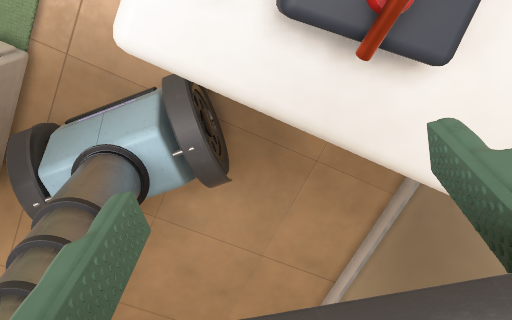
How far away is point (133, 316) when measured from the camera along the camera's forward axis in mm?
1700

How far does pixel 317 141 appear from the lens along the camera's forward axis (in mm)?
1416

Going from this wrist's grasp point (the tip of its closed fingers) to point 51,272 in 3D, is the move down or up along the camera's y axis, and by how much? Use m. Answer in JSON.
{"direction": "down", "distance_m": 0.025}

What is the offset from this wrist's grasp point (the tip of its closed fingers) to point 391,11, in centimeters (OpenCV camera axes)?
(10.5, -13.2, 18.4)

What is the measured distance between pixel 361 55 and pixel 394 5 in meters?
0.055

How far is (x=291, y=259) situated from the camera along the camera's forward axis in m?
1.614

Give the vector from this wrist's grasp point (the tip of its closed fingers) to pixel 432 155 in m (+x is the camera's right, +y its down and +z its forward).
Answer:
(0.054, -0.009, -0.011)

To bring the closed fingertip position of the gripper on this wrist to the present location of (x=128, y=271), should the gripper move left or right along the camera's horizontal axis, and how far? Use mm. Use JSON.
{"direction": "left", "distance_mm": 52}

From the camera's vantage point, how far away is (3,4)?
1186mm

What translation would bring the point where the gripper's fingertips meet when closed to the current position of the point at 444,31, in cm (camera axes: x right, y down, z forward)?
(16.8, -12.8, 22.4)

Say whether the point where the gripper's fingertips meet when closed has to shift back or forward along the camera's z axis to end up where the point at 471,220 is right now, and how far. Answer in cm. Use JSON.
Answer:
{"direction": "back", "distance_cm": 3.6}

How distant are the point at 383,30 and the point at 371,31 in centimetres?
1.1

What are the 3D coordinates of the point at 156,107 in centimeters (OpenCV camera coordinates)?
(-26.3, -13.9, 106.4)

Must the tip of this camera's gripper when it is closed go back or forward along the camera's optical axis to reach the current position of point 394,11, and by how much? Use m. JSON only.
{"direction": "forward", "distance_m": 0.183}

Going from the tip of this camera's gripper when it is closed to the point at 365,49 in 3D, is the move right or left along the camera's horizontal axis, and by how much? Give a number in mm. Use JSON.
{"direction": "right", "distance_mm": 92}

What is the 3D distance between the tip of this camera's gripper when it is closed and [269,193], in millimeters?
1344

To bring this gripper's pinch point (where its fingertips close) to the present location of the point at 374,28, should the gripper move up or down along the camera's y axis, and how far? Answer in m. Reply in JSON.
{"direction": "up", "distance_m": 0.123}

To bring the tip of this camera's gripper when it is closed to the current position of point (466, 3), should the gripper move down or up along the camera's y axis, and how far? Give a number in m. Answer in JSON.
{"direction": "up", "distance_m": 0.151}

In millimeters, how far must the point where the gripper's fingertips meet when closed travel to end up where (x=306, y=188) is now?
1351
